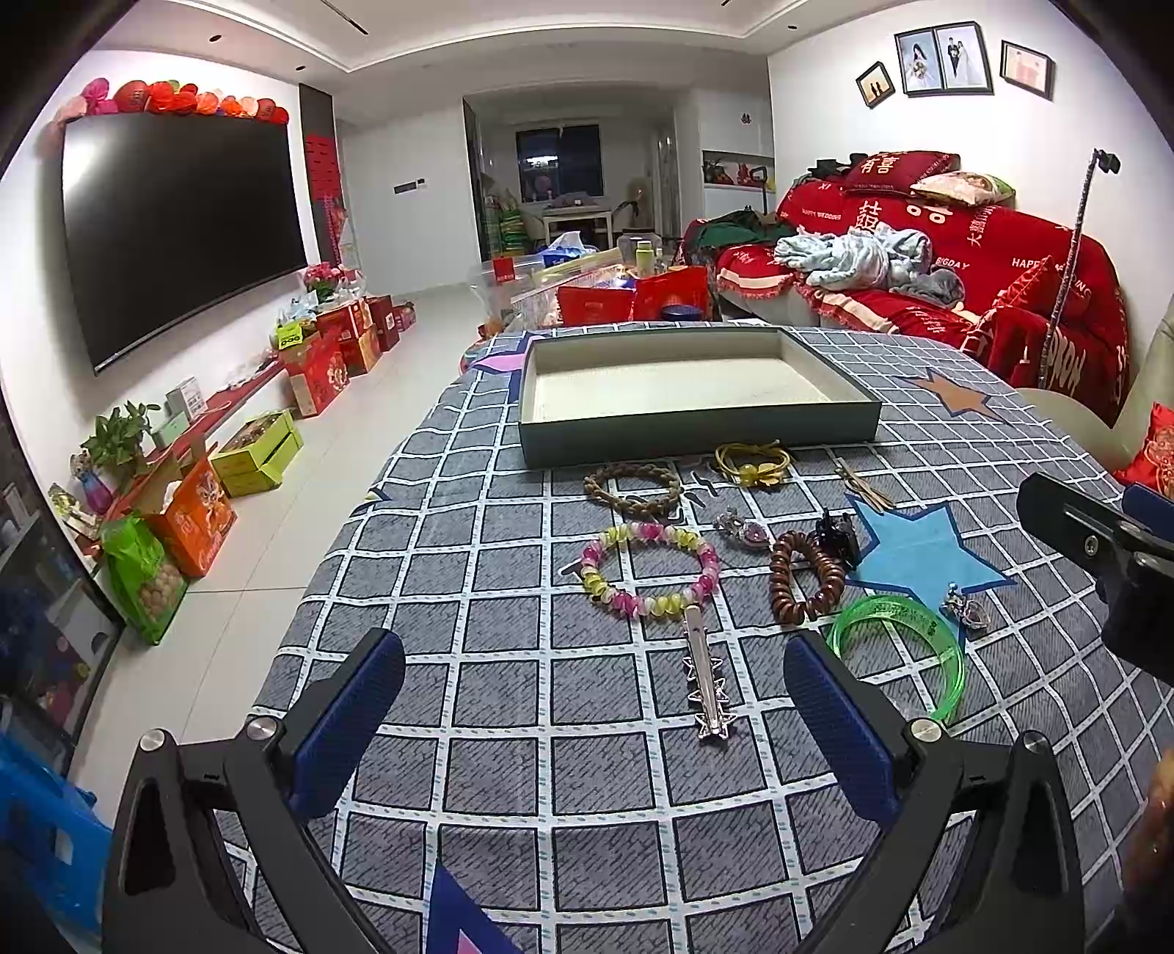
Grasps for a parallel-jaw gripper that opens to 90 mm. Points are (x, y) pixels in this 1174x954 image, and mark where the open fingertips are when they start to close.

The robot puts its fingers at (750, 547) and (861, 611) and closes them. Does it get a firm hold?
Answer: Yes

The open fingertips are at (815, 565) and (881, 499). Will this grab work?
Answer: No

